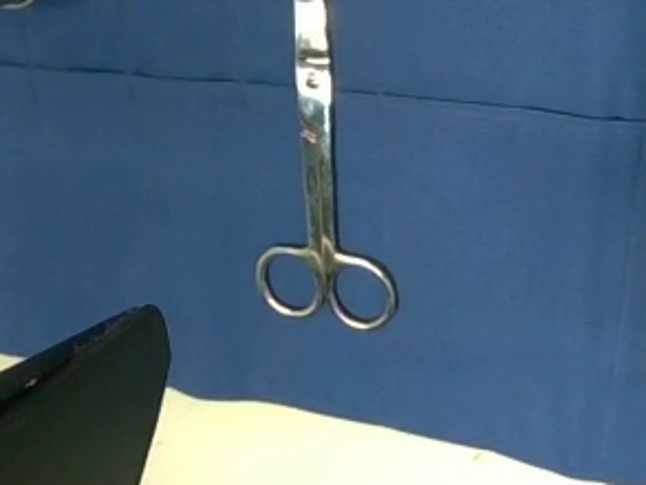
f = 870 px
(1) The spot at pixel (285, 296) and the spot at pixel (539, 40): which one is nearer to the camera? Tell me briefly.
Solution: It looks like the spot at pixel (539, 40) is nearer.
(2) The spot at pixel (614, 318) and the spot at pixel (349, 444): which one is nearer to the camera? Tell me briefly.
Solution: It looks like the spot at pixel (614, 318) is nearer.
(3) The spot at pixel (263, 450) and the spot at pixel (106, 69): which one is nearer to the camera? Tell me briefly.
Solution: It looks like the spot at pixel (106, 69) is nearer.
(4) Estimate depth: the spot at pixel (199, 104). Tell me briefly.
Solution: 29.6 cm from the camera.
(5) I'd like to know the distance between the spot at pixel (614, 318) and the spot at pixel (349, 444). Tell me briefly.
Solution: roughly 12.3 cm
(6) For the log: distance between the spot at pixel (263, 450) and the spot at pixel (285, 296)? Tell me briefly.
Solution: approx 8.0 cm
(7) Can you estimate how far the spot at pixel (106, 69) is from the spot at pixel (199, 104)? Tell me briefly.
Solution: ~3.7 cm
